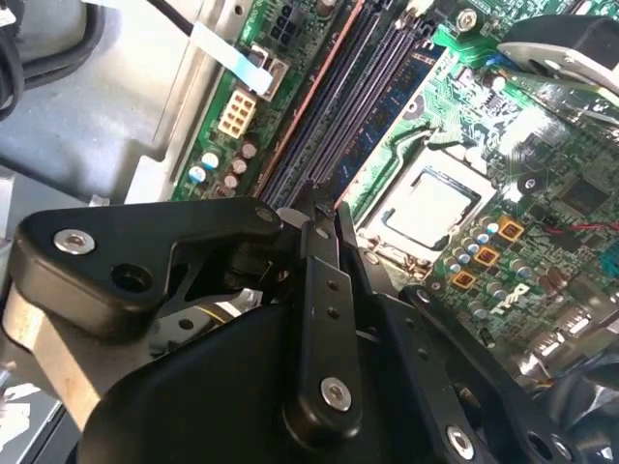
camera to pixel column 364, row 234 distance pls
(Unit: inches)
8
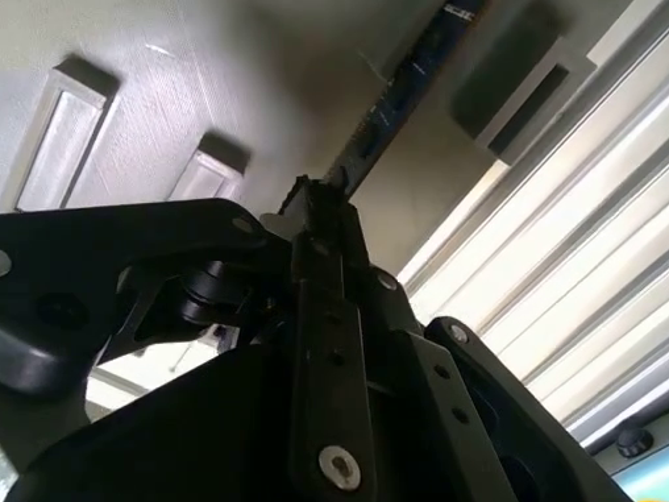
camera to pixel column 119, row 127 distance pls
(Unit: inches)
6
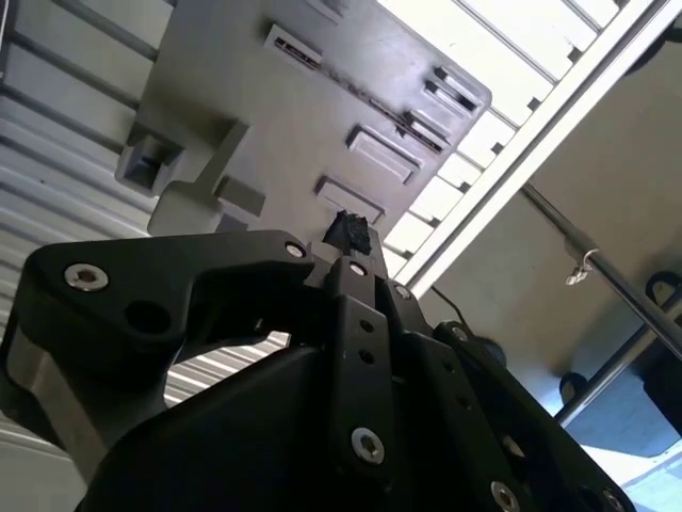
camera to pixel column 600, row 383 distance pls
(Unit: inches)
56
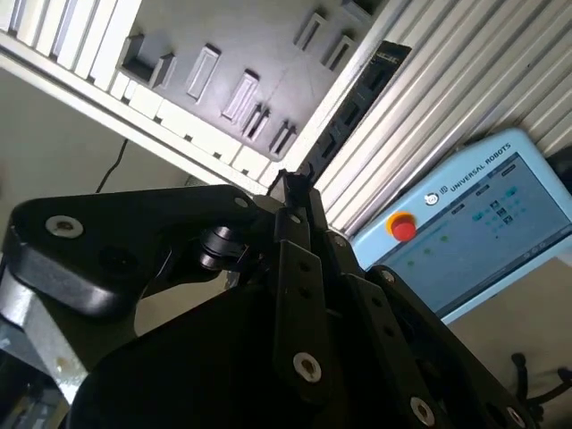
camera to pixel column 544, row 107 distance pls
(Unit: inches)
16
